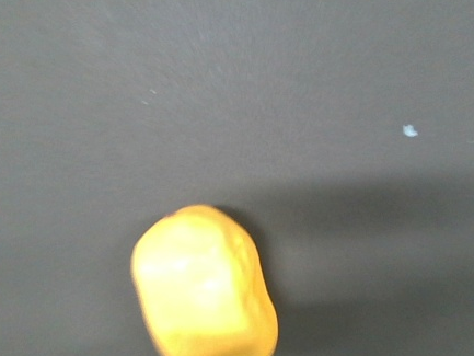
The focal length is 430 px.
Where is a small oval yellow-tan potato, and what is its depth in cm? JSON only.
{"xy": [205, 293], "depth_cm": 18.8}
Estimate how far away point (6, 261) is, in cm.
23.2
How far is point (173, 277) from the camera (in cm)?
18.8
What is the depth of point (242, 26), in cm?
20.5
